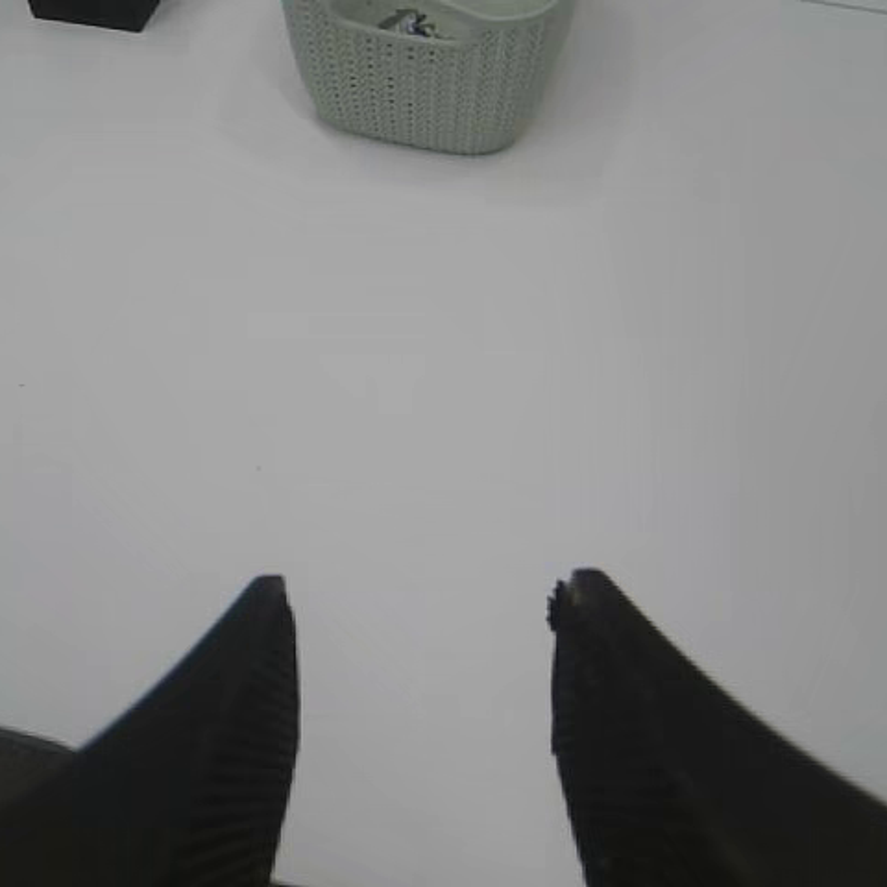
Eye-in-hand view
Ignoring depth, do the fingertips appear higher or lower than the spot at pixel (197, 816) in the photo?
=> Higher.
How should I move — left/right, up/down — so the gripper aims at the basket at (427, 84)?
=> 1.0cm right; 3.2cm up.
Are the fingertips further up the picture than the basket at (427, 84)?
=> No.
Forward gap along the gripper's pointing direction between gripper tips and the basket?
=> 39.1cm.
